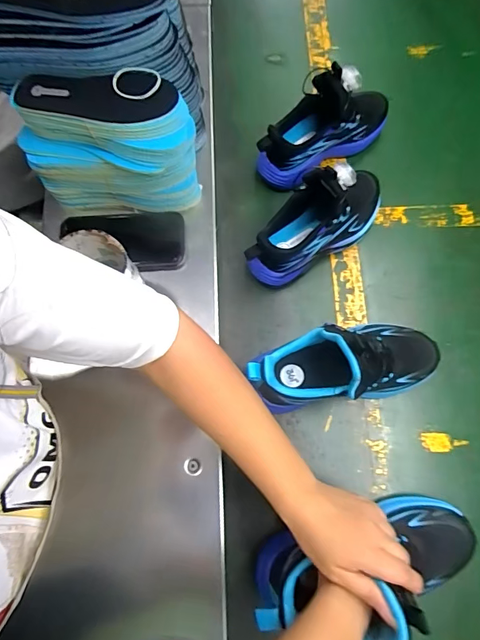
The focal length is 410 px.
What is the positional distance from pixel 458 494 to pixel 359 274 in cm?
29.2

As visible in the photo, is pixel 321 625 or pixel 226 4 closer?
pixel 321 625

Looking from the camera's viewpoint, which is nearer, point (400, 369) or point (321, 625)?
point (321, 625)

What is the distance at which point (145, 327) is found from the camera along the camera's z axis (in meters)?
0.308

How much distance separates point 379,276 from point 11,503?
477mm

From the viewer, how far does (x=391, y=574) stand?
325mm

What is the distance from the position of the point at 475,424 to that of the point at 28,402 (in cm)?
48.8

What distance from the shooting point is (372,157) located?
2.012 feet

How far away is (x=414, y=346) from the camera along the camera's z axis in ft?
1.547

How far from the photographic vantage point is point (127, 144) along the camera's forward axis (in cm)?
44.7

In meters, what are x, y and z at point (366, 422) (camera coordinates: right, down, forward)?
(0.155, 0.125, 0.496)

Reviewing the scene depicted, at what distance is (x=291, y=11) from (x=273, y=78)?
0.150m

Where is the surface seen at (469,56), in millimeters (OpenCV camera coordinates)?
(368, -422, 646)

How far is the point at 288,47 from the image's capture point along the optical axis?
65.9 cm

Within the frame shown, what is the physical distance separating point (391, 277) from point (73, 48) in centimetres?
45.9

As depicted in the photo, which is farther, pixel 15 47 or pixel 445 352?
pixel 445 352

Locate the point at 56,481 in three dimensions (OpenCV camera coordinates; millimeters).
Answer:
(-141, 124, 313)

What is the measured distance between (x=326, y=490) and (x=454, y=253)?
0.376 m

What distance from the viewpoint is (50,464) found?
0.305 m

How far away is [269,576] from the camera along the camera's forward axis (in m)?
0.404

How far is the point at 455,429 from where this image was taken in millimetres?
492

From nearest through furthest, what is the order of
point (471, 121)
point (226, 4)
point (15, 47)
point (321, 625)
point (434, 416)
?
1. point (321, 625)
2. point (15, 47)
3. point (434, 416)
4. point (471, 121)
5. point (226, 4)

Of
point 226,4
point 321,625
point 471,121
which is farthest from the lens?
point 226,4
